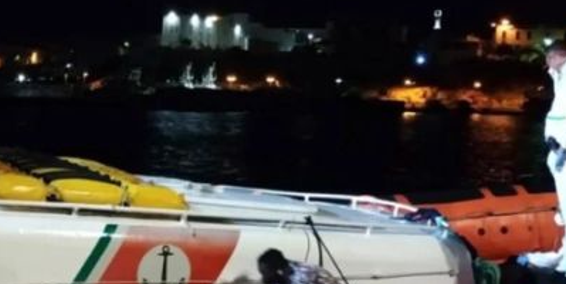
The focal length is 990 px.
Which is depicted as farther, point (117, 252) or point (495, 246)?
point (495, 246)

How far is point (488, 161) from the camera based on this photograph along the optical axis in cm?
4051

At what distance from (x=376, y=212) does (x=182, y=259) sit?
2.01 meters

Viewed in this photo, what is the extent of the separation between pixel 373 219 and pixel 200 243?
5.00ft

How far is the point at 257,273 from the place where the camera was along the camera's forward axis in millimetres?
4564

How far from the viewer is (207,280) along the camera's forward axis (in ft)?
14.5

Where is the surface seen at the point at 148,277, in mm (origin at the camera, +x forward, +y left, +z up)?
(4244, 578, -580)

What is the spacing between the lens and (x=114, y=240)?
4.15 m

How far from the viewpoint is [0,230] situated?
392cm

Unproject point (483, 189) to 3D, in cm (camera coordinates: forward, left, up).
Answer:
(812, -160, -38)

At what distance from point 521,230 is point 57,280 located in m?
4.59

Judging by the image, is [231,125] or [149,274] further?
[231,125]

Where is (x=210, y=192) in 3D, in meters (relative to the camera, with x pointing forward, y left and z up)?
(5.68, 0.42, -0.29)

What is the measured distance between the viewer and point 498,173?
34.6 meters

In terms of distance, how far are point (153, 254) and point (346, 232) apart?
1147 millimetres

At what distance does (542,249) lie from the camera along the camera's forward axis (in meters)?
7.77

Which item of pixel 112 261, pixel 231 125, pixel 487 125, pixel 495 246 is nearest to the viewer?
pixel 112 261

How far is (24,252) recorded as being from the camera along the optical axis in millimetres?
3946

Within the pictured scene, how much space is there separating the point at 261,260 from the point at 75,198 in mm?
867

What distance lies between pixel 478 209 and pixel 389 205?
1.93 meters

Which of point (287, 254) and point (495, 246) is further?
point (495, 246)

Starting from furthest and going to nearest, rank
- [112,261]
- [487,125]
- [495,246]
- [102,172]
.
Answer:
[487,125] > [495,246] > [102,172] > [112,261]

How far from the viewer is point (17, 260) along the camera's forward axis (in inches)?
155
